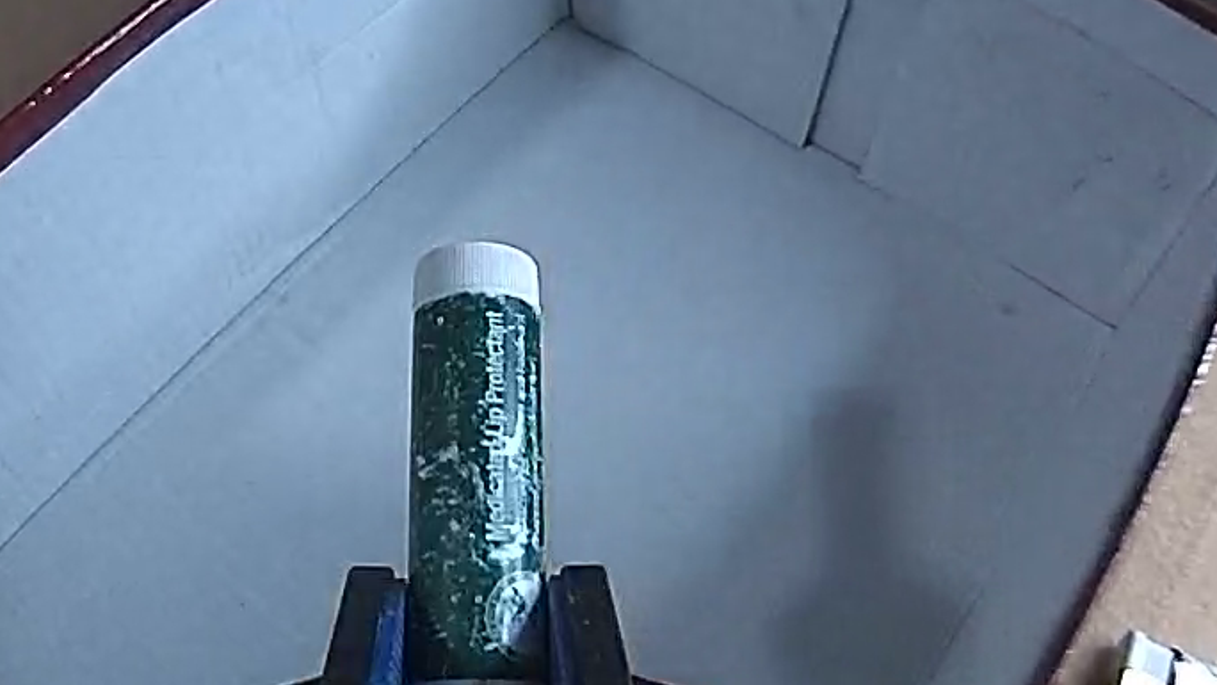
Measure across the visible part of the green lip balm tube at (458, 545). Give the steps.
Real size ≈ 1.5 cm
Endpoints: (410, 545), (543, 545)
Apparent size = 543 - 410 = 133 px
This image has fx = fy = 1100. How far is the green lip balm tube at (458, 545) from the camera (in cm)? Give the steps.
Distance = focal length × real size / apparent size = 1100 × 1.5 / 133 = 12.4 cm
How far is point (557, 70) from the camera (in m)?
0.310
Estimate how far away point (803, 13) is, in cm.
25.8
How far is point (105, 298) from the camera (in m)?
0.226
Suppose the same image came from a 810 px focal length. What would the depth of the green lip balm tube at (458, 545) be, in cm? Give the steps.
Distance = focal length × real size / apparent size = 810 × 1.5 / 133 = 9.1 cm
